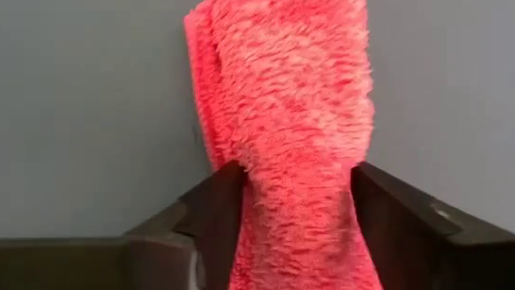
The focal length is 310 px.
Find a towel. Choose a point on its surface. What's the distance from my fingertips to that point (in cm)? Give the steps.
Where the fingertips would meet: pixel (297, 176), depth ≈ 11.0 cm
Towel: pixel (289, 129), depth ≈ 9.5 cm
Ahead = object depth − fingertip depth = 9.5 − 11.0 = -1.5 cm
Right of the fingertips ≈ -0.4 cm
Down from the fingertips ≈ -1.7 cm
Distance = √(ahead² + right² + down²) = √((-1.5)² + (-0.4)² + (-1.7)²) = 2.3 cm
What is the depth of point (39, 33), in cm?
10.1
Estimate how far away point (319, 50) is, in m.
0.09
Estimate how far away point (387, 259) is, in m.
0.08
